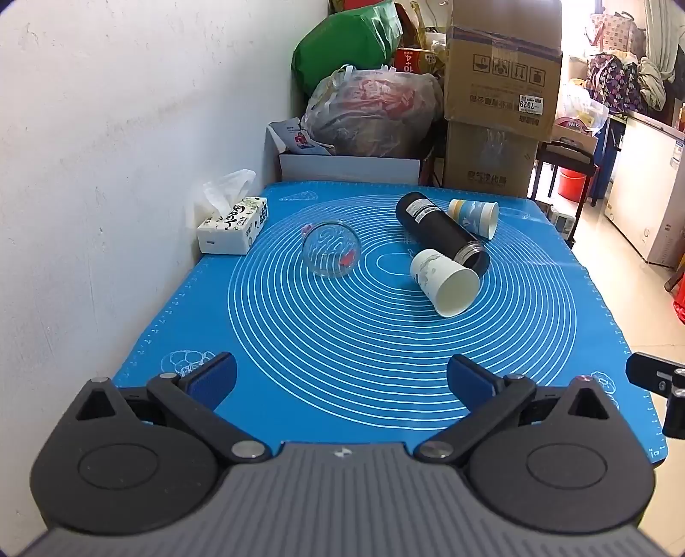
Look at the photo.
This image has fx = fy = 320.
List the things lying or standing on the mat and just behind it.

Tissue box, clear glass, black bottle, two paper cups, plastic bags, cardboard boxes

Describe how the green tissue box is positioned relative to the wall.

The tissue box is mostly white rather than green, and it sits right beside the wall on the left.

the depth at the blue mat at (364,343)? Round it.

Roughly 0.36 metres from the viewpoint.

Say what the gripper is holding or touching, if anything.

Nothing

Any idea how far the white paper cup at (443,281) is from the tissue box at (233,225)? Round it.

0.33 metres

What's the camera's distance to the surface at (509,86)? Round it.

That's 0.53 metres.

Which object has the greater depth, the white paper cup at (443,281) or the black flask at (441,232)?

Looks like the black flask.

